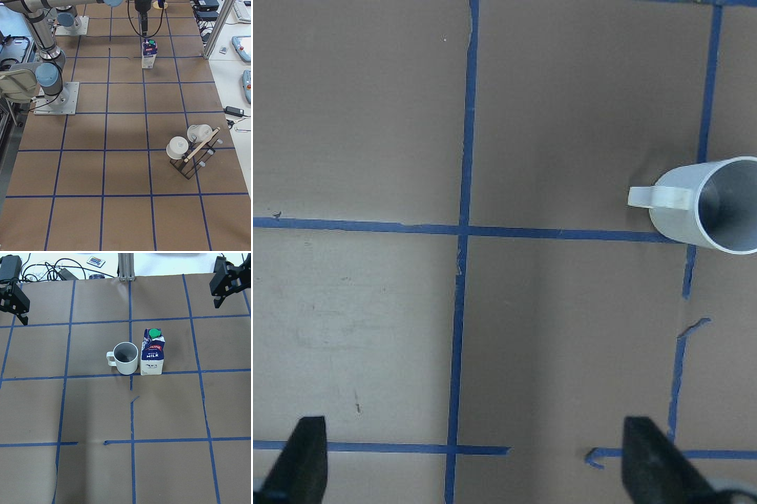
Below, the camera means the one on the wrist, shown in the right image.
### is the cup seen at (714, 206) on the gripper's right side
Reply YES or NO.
YES

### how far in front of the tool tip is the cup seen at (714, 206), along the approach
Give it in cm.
approximately 35.0 cm

